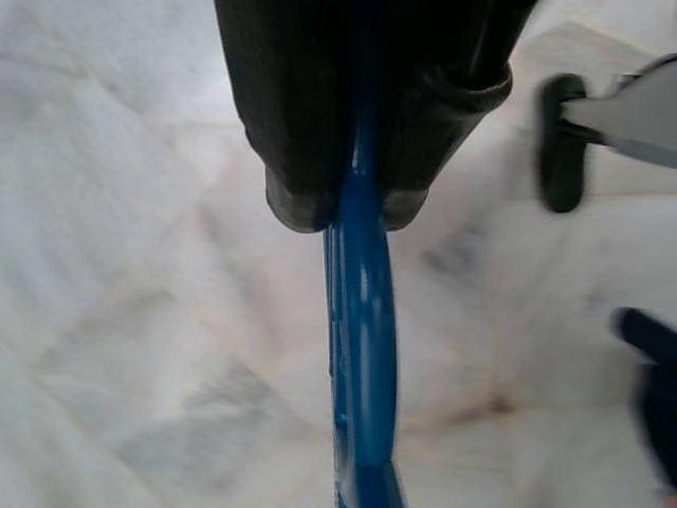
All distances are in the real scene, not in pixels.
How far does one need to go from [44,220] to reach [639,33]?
87.2cm

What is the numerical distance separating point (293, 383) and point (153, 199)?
331mm

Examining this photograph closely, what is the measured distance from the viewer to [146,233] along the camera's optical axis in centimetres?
59.9

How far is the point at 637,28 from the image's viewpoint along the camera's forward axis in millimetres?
570

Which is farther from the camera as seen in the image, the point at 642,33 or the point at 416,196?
the point at 642,33

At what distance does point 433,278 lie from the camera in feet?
1.961

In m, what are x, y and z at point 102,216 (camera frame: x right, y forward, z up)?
(-0.338, 0.599, 0.060)

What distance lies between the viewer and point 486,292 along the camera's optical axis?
1.970 ft

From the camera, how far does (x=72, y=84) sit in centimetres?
58.8

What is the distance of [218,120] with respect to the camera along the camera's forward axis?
1.930 feet

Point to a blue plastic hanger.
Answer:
(360, 348)

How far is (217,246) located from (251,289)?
0.078 metres

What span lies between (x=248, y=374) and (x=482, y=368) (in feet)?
1.121

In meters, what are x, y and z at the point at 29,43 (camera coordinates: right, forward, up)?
(-0.433, 0.587, 0.300)

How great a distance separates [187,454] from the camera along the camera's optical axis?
61.4 cm

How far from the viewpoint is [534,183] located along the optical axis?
0.589 metres
